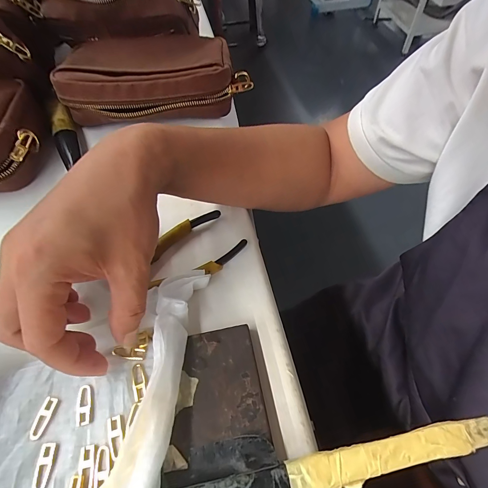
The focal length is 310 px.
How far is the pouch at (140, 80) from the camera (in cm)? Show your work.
Edges: (52, 85), (247, 73)
Real size ≈ 23.9 cm
Apparent size = sqrt((247 - 52)^2 + (85 - 73)^2) = 195 px
Distance from the camera = focal length * real size / apparent size = 310 * 23.9 / 195 = 38.0 cm
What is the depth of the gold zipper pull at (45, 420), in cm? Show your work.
Edges: (55, 397), (31, 440)
Real size ≈ 3.0 cm
Apparent size = sqrt((55 - 31)^2 + (440 - 397)^2) = 49 px
Distance from the camera = focal length * real size / apparent size = 310 * 3.0 / 49 = 19.0 cm
